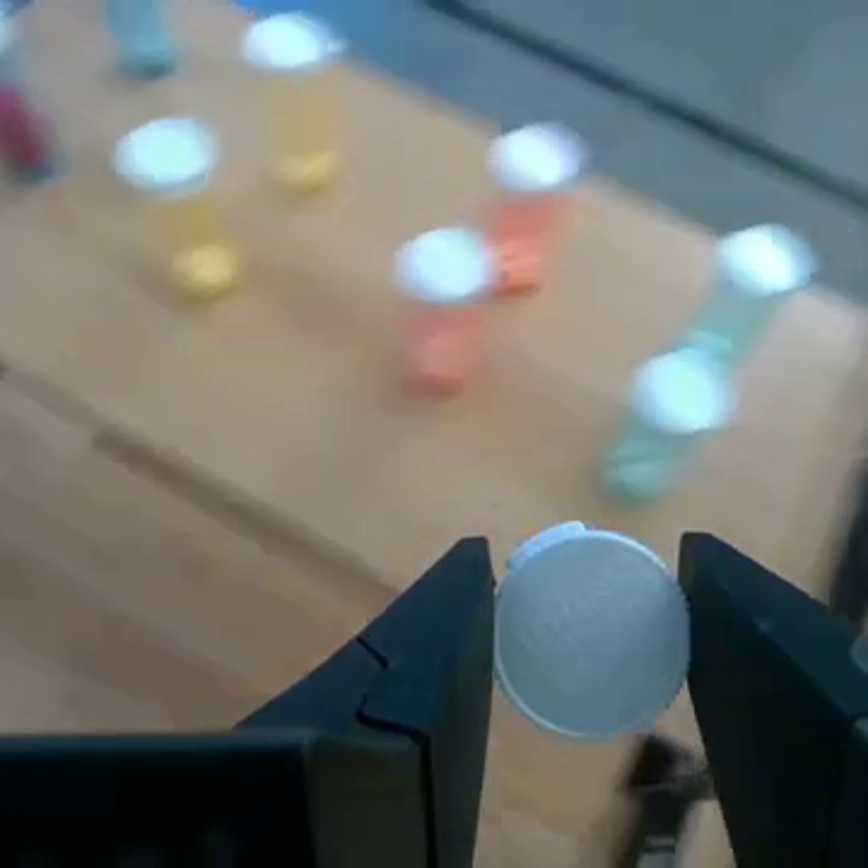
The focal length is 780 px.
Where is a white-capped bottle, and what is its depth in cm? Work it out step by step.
Position in the image: (584, 630)
Opposite edges: (591, 526), (591, 739)
Size in the image = 739 - 526 = 213 px
Actual size ≈ 2.7 cm
Depth = focal length × actual size / size in the image = 780 × 2.7 / 213 = 9.9 cm
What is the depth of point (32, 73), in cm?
33.0
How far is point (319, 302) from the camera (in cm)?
29.8
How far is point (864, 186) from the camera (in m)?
1.765
